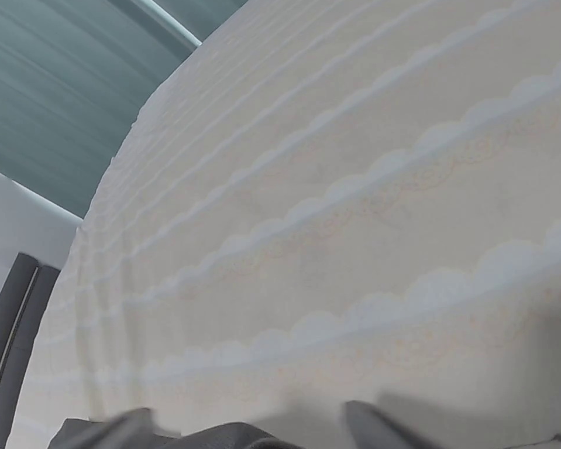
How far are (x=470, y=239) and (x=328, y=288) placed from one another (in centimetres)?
6.7

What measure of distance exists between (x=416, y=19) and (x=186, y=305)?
0.958 feet

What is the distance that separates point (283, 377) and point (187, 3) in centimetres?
148.9

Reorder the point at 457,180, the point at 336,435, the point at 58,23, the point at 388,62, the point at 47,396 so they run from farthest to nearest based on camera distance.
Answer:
the point at 58,23
the point at 47,396
the point at 388,62
the point at 457,180
the point at 336,435

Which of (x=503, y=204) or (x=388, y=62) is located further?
(x=388, y=62)

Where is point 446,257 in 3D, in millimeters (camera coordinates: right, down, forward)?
(68, 12, 116)

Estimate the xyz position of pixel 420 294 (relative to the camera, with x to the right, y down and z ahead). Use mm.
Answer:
(56, 27, 115)

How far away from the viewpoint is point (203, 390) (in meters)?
0.154

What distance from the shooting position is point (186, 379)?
0.168 meters

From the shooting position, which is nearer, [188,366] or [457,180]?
[457,180]

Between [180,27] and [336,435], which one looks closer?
[336,435]

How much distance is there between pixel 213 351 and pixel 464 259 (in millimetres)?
140

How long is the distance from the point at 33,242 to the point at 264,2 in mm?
1956

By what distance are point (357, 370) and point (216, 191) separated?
0.669ft

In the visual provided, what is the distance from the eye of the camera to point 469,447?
0.244 feet

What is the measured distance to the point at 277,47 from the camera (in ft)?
1.295

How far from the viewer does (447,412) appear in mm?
85

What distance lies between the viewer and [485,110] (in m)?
0.137

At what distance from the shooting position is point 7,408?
1.052 meters

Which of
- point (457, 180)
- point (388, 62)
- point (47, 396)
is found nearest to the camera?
point (457, 180)

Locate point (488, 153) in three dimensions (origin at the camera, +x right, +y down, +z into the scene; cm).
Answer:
(9.6, -3.4, 12.6)

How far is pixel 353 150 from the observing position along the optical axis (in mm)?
185

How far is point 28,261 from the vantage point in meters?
1.548
